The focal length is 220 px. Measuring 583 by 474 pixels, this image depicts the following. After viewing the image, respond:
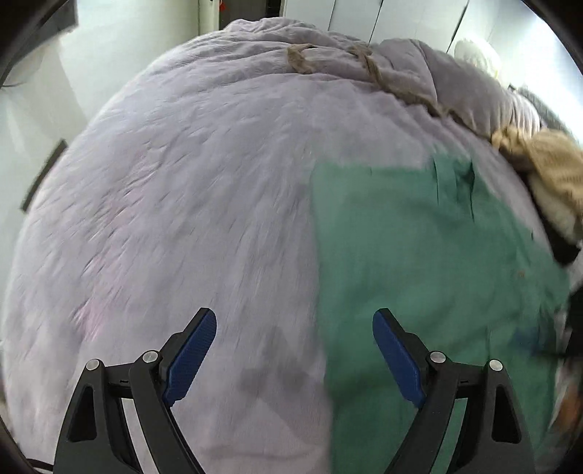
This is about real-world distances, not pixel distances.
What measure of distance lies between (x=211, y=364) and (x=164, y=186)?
0.19 m

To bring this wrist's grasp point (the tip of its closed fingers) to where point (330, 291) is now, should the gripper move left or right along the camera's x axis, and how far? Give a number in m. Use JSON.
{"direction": "right", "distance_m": 0.031}

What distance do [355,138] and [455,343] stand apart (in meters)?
0.30

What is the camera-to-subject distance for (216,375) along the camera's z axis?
0.15 m

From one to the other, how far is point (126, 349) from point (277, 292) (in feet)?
0.48

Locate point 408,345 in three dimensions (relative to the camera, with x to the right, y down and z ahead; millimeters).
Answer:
(48, 41, 78)

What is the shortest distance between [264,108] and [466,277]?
368 millimetres

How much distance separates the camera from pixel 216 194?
217mm

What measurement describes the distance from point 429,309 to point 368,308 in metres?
0.07

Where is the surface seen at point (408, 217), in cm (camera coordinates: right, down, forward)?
(12.6, -3.3, 22.0)

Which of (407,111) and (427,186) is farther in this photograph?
(407,111)

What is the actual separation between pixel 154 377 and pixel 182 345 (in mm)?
20

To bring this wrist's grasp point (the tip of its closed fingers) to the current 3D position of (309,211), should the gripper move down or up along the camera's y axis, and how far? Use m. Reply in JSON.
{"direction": "up", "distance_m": 0.071}

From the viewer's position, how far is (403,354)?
0.08 meters

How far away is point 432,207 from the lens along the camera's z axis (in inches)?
9.56

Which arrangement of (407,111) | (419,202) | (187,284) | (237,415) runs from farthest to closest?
(407,111) > (419,202) > (187,284) > (237,415)

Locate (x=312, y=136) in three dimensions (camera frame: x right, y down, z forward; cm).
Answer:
(2.7, -15.2, 28.0)

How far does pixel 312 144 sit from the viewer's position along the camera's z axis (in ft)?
0.89

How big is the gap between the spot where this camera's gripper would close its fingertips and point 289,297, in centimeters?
5.5

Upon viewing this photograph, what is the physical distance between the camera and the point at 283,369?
0.520ft

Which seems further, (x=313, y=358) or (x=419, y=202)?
(x=419, y=202)

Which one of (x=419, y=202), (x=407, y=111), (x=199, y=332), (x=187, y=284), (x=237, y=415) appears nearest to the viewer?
(x=199, y=332)

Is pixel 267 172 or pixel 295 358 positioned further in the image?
pixel 267 172

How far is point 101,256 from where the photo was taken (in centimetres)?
16.8

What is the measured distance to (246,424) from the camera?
13.2cm

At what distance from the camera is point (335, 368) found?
0.517 ft

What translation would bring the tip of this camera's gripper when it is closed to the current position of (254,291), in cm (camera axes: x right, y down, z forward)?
(-3.1, 0.1, 5.2)
